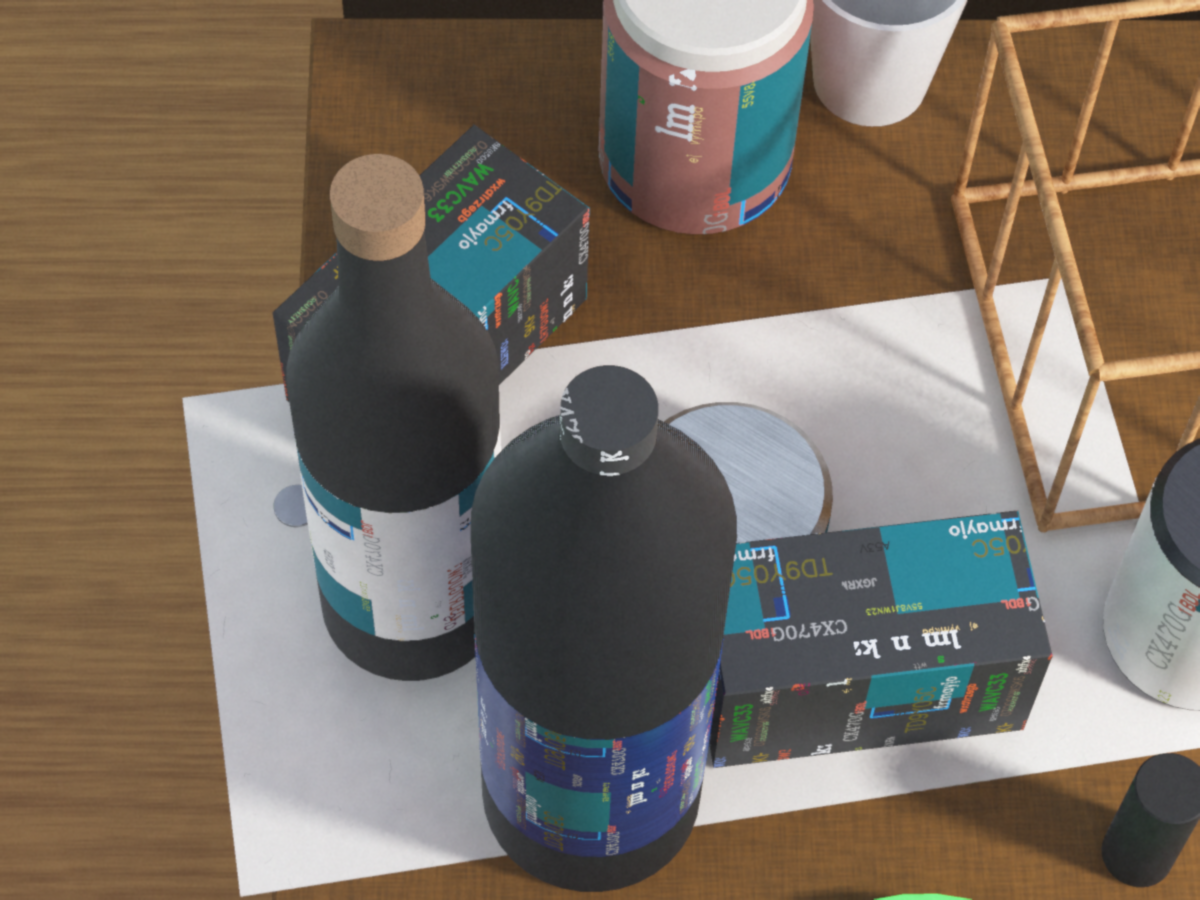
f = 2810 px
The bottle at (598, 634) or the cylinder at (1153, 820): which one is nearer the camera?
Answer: the bottle
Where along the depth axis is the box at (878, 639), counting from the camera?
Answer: 108.0 centimeters
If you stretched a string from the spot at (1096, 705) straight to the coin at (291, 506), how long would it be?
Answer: 34.5 centimeters
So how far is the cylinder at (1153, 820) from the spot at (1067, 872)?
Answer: 7.1 centimeters
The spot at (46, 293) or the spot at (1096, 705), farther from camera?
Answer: the spot at (46, 293)
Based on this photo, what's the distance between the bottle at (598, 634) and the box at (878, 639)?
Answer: 21.0 centimeters
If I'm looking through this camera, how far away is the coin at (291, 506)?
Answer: 118.4 centimeters
